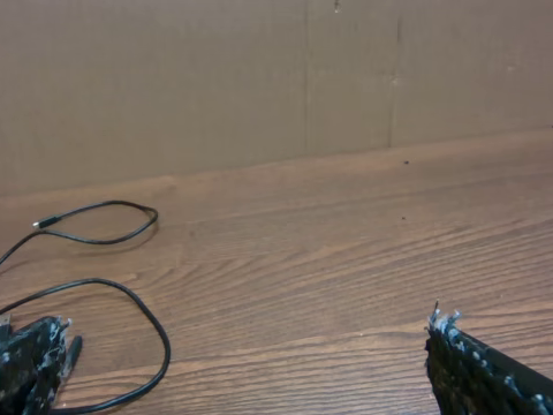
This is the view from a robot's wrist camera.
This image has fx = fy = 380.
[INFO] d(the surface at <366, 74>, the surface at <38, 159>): 53.4cm
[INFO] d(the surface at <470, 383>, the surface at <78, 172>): 62.3cm
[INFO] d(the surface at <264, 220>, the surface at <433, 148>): 34.7cm
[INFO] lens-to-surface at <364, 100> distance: 61.7cm
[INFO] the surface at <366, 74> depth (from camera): 59.8cm
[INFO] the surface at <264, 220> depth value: 46.8cm
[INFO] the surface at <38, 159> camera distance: 56.0cm
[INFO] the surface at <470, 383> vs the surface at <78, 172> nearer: the surface at <470, 383>
